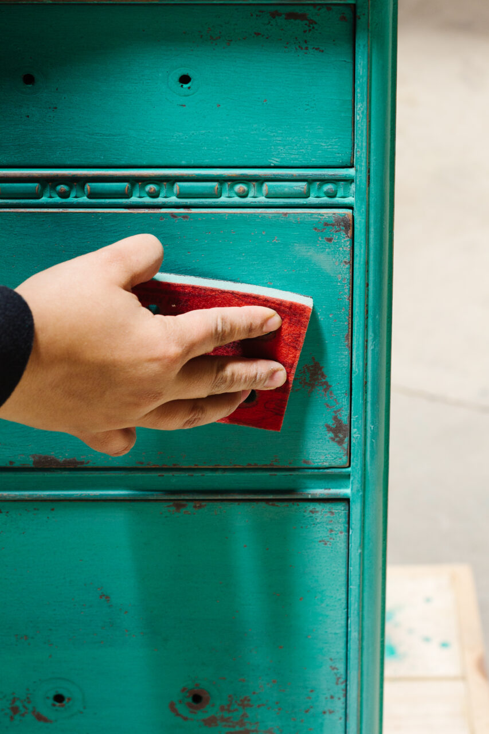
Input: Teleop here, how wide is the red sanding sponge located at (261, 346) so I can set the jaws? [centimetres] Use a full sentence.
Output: A gripper closing on the red sanding sponge located at (261, 346) needs an opening of about 9.7 cm.
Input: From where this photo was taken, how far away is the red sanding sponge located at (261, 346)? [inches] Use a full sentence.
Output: From the viewpoint of this photo, the red sanding sponge located at (261, 346) is 21.2 in away.
